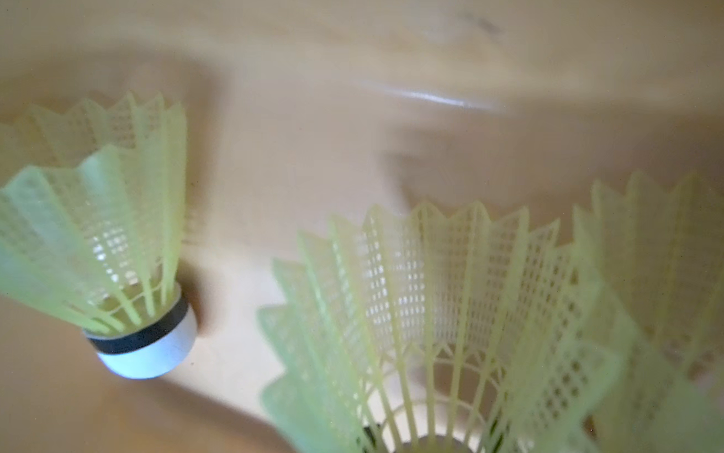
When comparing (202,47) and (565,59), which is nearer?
(565,59)

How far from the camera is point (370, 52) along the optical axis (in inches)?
3.52

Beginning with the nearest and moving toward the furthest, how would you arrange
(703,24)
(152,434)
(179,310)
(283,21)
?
(703,24), (283,21), (179,310), (152,434)

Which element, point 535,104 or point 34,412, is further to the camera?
point 34,412

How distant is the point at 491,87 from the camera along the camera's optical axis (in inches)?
3.19

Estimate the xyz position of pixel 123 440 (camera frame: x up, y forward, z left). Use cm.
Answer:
(-7.7, 16.0, 9.0)

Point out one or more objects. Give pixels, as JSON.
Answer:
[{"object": "shuttle", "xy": [435, 331]}]

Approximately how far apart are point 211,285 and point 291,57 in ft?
0.26

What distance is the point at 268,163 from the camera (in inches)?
4.36

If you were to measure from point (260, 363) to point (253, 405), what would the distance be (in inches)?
0.79

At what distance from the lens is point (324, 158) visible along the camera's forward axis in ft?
0.34

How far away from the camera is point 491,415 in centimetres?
9.3

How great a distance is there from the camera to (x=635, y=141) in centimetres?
7.2

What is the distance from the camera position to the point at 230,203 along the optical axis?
0.12m

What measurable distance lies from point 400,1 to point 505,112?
33mm

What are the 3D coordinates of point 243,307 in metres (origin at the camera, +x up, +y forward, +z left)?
(-0.026, 0.137, 0.039)

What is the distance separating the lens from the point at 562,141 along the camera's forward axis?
0.08m

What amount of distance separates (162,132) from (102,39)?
0.03 metres
